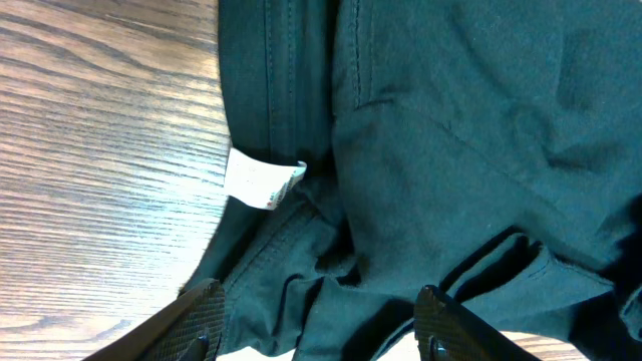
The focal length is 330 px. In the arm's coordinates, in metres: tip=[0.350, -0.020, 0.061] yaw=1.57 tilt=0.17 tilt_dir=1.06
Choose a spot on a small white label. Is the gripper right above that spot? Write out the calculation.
Small white label: at (259, 182)
Spot straight below the gripper: (299, 184)
Gap right in the image: about -0.018 m
Gap up in the image: about 0.002 m
Image right, in the arm's axes = (cos(yaw), sin(yaw)) = (cos(1.57), sin(1.57)) = (0.001, 1.000)
Image up, in the arm's axes = (-sin(yaw), cos(yaw)) = (-1.000, 0.001)
Move = gap right * image right + gap up * image up = -0.018 * (0.001, 1.000) + 0.002 * (-1.000, 0.001) = (-0.002, -0.018) m
New position = tip + move = (0.350, -0.020) + (-0.002, -0.018) = (0.348, -0.038) m
Distance to move = sqrt((-0.002)^2 + (-0.018)^2) = 0.018 m
Lined up (within 0.02 m)? 0.018 < 0.02, so yes
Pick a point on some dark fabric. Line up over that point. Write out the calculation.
Dark fabric: at (453, 106)
Spot straight below the gripper: (299, 184)
Gap right in the image: about 0.067 m
Gap up in the image: about 0.034 m
Image right, in the arm's axes = (cos(yaw), sin(yaw)) = (cos(1.57), sin(1.57)) = (0.001, 1.000)
Image up, in the arm's axes = (-sin(yaw), cos(yaw)) = (-1.000, 0.001)
Move = gap right * image right + gap up * image up = 0.067 * (0.001, 1.000) + 0.034 * (-1.000, 0.001) = (-0.034, 0.067) m
New position = tip + move = (0.350, -0.020) + (-0.034, 0.067) = (0.316, 0.047) m
Distance to move = sqrt((-0.034)^2 + 0.067^2) = 0.075 m
Lined up before the move (within 0.02 m)? 0.075 >= 0.02, so no
